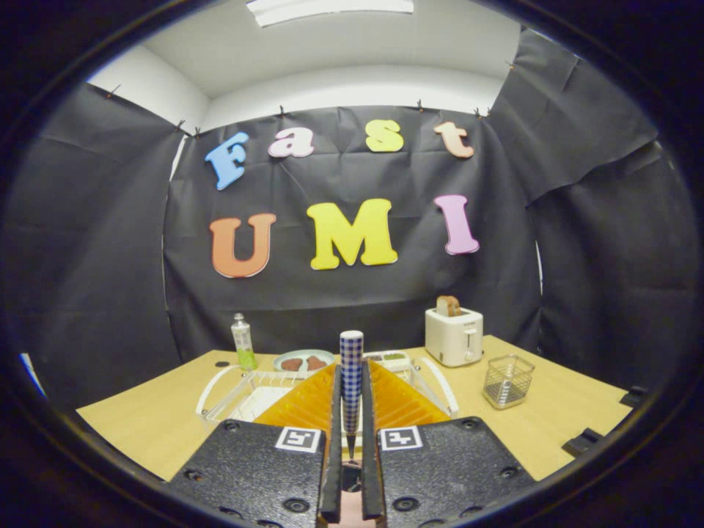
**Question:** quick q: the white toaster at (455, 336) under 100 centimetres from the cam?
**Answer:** yes

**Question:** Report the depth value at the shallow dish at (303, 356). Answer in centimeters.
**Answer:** 75.0 centimetres

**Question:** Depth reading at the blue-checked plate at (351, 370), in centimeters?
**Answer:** 11.6 centimetres

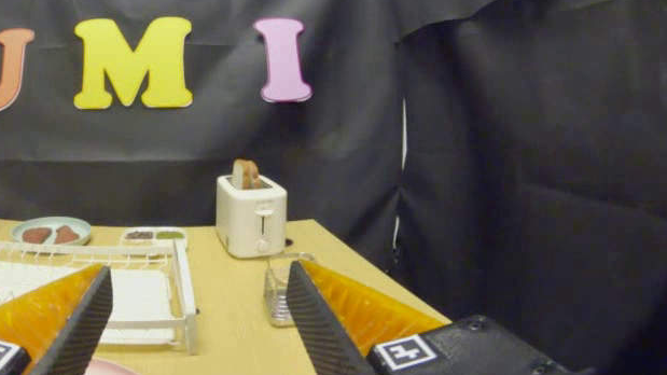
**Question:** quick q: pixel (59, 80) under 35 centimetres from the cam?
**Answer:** no

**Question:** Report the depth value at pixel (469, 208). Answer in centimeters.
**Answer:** 92.2 centimetres

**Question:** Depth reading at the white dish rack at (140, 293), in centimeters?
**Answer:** 47.8 centimetres

